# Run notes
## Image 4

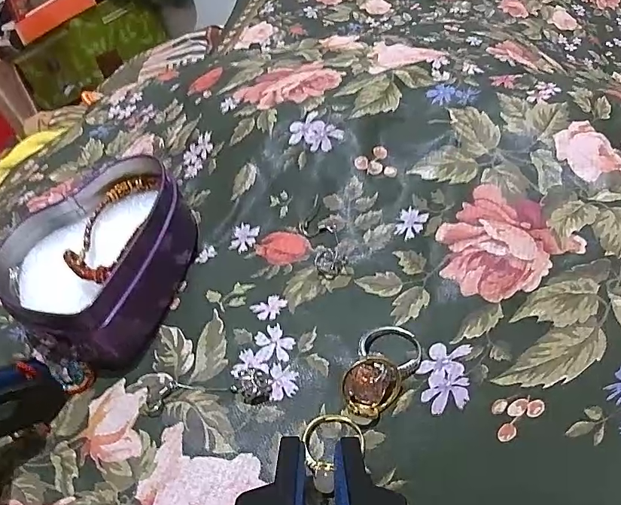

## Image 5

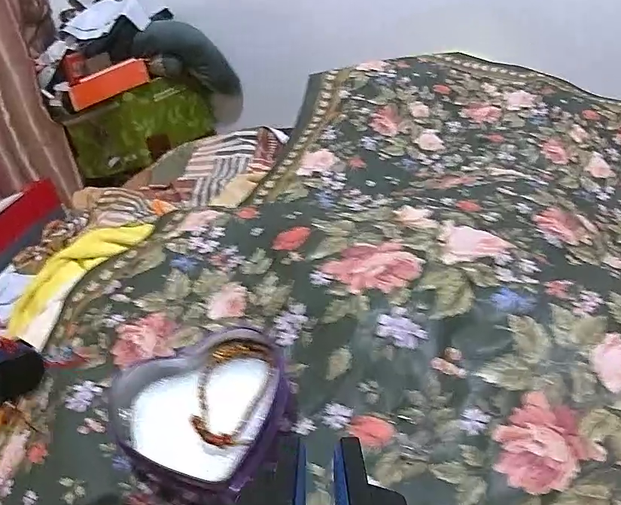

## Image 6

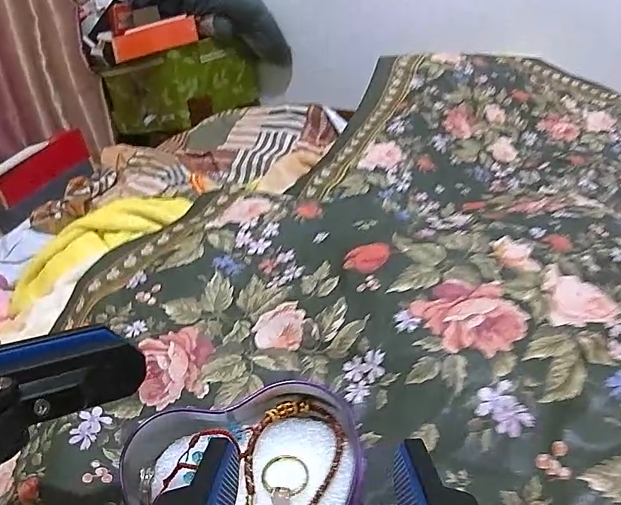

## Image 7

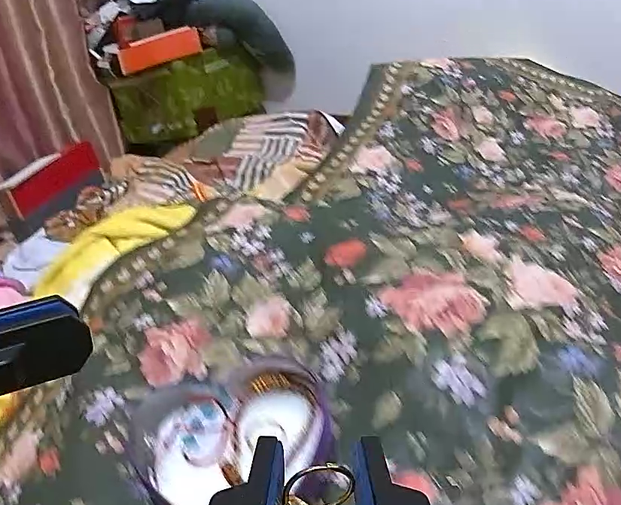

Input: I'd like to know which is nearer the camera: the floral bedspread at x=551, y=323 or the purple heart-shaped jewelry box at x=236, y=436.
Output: The purple heart-shaped jewelry box.
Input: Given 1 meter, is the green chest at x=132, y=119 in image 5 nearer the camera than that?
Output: No.
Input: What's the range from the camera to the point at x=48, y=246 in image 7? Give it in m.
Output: Around 0.775 meters.
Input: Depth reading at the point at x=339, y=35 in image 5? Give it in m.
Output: Around 1.511 meters.
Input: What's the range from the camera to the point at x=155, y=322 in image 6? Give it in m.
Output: Around 0.276 meters.
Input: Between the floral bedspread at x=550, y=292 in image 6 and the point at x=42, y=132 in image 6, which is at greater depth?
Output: The point at x=42, y=132 in image 6.
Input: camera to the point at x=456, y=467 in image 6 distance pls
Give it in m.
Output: Around 0.180 meters.
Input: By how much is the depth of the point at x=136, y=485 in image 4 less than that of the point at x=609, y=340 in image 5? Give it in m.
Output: 0.088 meters.
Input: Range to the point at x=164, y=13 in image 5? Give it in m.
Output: Around 1.594 meters.
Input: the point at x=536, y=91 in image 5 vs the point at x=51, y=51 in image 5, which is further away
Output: The point at x=51, y=51 in image 5.
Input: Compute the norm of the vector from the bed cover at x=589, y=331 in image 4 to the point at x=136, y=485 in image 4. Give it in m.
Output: Around 0.147 meters.
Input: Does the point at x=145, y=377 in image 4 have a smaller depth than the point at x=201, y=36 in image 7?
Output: Yes.
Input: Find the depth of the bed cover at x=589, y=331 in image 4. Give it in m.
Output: Around 0.112 meters.
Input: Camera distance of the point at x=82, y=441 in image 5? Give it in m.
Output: Around 0.238 meters.
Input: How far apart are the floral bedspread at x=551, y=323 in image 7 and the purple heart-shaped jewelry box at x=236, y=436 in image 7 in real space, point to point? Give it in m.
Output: Around 0.187 meters.
